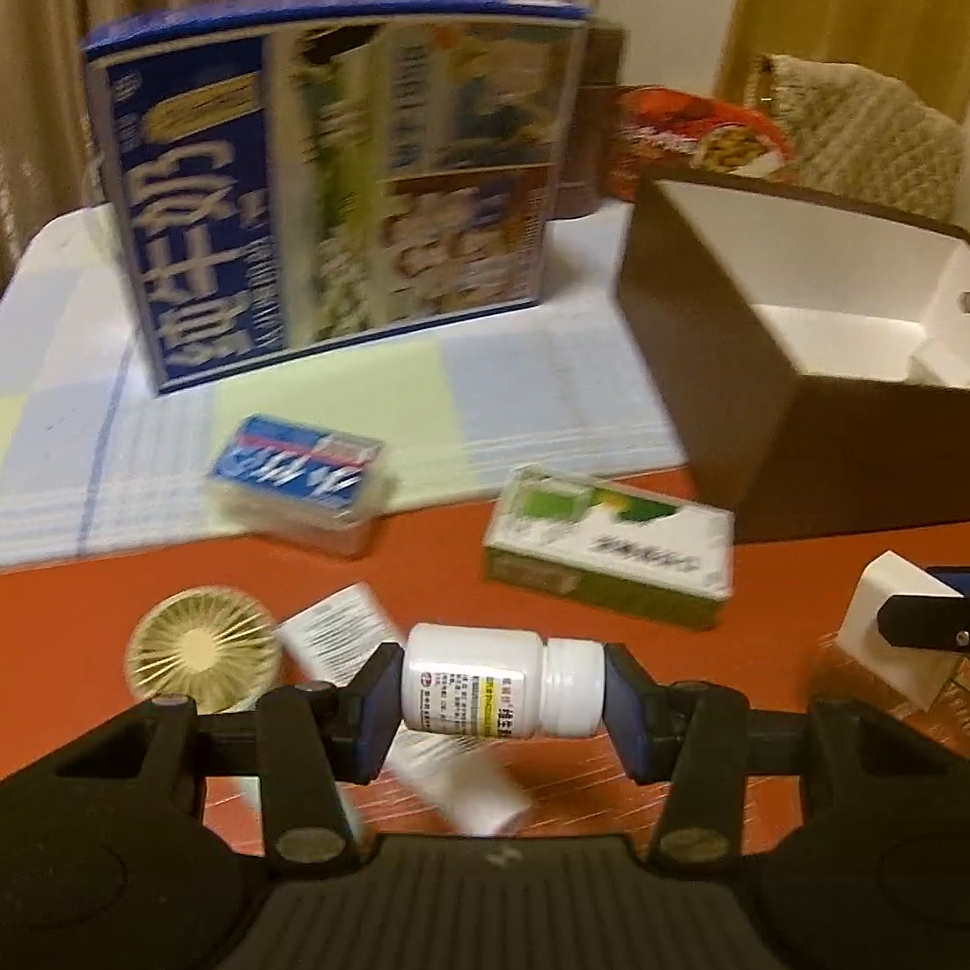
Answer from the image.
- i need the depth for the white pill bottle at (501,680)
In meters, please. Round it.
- It's roughly 0.14 meters from the lens.
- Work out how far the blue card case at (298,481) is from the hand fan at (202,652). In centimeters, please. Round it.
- They're about 10 centimeters apart.
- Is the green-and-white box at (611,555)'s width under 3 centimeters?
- No.
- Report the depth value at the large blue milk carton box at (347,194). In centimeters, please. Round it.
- Depth: 34 centimeters.
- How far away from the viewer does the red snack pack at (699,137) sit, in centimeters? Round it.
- Maybe 57 centimeters.
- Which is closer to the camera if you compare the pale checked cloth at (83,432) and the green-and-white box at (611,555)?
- The closer one is the green-and-white box.
